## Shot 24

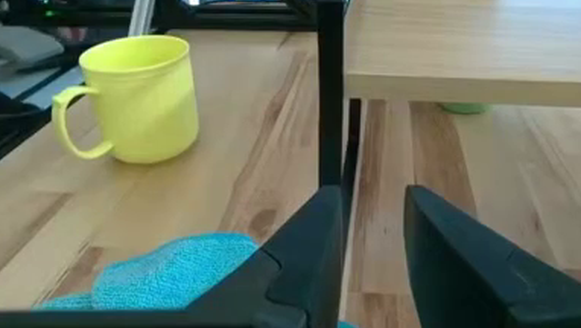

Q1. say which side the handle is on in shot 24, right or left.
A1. Left

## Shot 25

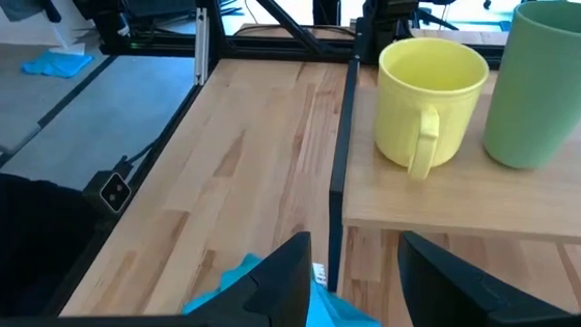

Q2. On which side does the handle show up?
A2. Right

